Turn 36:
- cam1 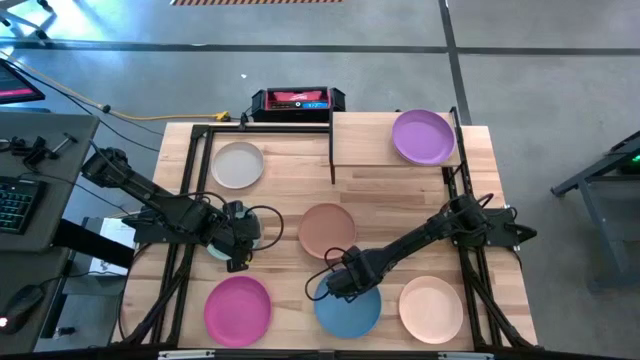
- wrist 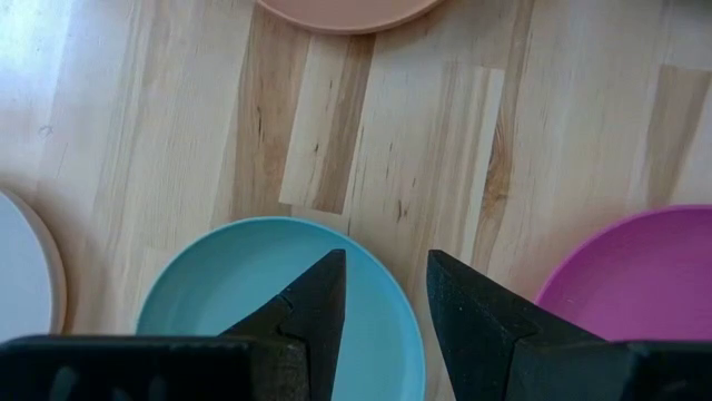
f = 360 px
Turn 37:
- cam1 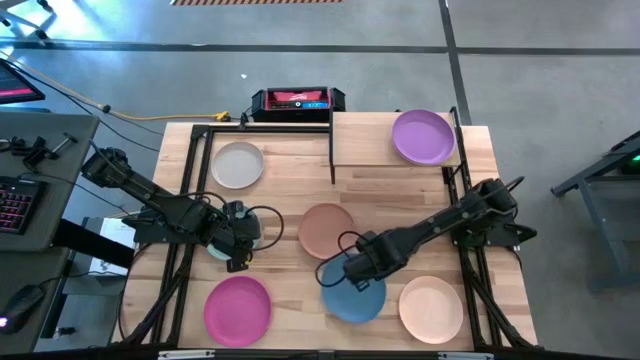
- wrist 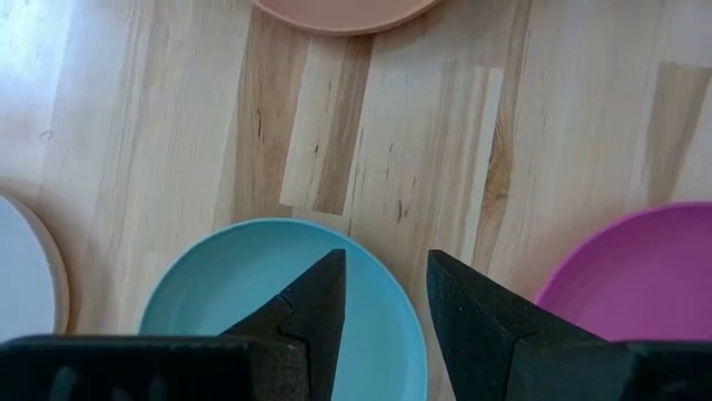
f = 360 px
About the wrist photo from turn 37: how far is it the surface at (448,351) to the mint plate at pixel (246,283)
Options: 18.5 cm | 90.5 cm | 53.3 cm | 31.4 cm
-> 18.5 cm
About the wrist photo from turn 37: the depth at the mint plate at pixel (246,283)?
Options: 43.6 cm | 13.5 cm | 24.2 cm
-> 24.2 cm
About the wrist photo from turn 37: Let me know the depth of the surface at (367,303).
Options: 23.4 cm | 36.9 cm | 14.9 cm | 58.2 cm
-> 23.4 cm
